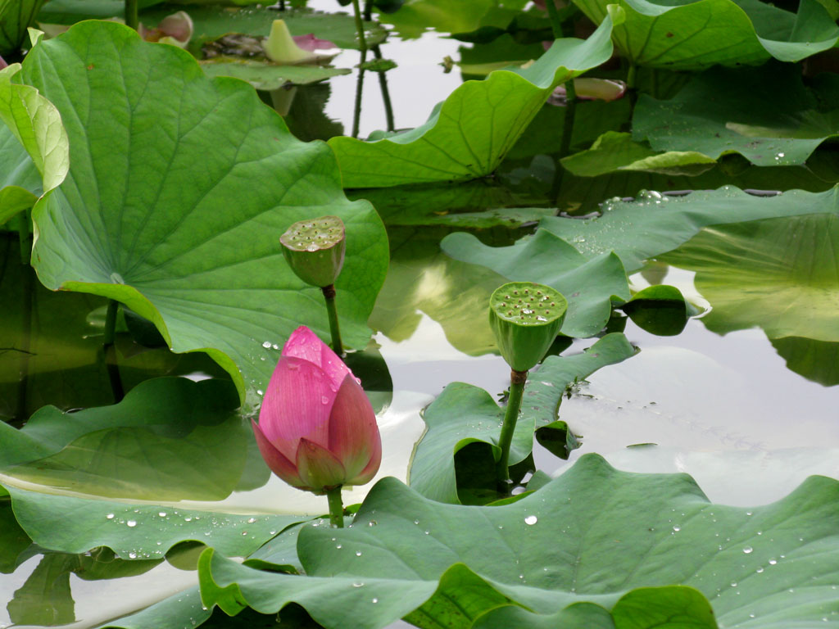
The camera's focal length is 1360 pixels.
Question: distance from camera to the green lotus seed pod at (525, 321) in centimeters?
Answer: 91.9 cm

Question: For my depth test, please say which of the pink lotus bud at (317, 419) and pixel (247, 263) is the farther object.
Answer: pixel (247, 263)

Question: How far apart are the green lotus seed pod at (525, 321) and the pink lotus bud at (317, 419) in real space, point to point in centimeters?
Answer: 15.6 cm

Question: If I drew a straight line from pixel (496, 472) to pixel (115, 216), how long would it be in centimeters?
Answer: 43.8 cm

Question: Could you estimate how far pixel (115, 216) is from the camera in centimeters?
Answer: 122.8 cm

